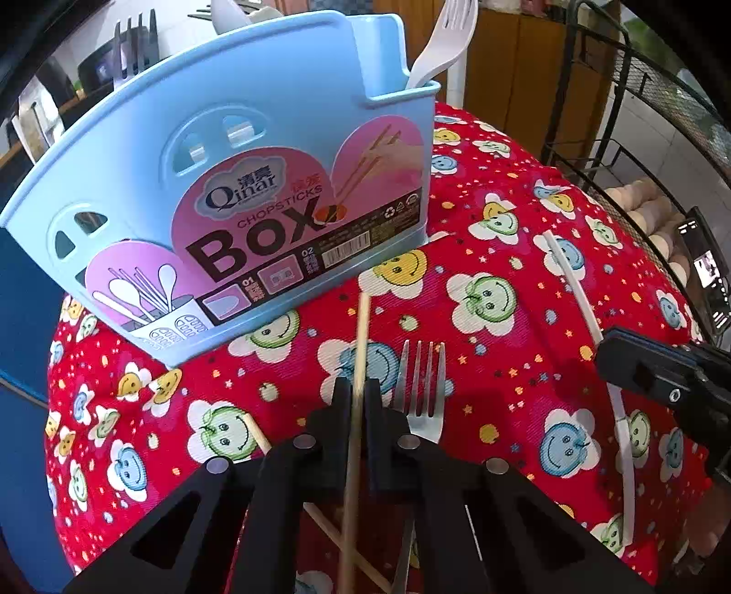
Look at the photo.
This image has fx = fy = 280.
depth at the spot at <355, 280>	14.7 centimetres.
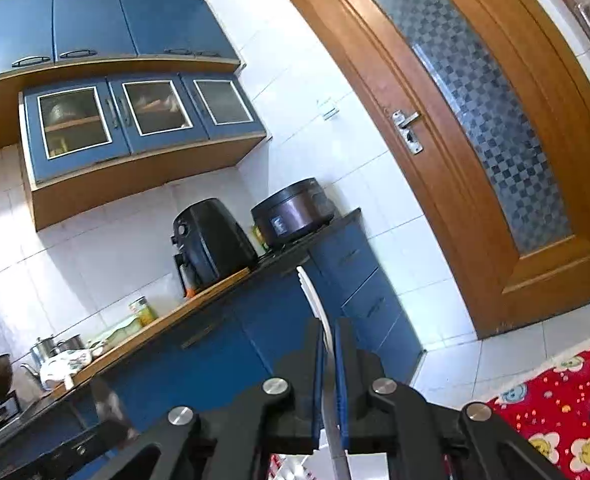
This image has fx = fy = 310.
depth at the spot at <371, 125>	117.5 centimetres.
